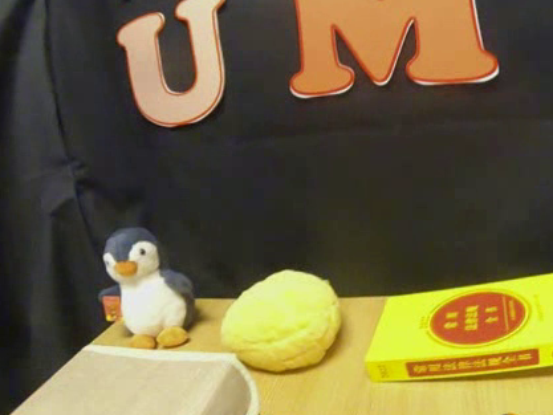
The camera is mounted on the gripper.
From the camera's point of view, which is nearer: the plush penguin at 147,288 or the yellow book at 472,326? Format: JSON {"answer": "yellow book"}
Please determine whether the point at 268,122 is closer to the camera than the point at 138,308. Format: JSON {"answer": false}
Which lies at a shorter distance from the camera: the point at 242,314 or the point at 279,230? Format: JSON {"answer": "point at 242,314"}
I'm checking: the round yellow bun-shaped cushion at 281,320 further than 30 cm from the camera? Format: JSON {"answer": true}
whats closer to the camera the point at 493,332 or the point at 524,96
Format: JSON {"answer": "point at 493,332"}
